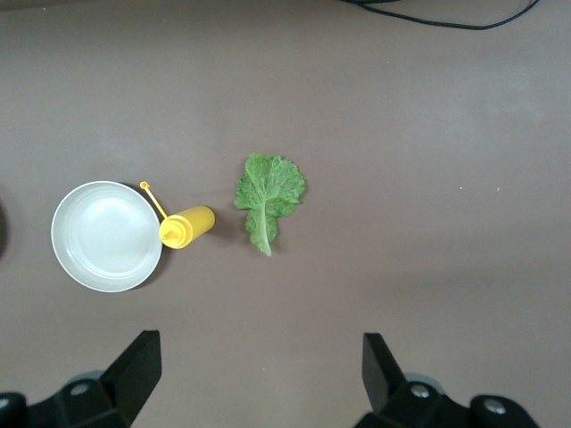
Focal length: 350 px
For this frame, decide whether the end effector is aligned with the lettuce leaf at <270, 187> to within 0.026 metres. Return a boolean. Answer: False
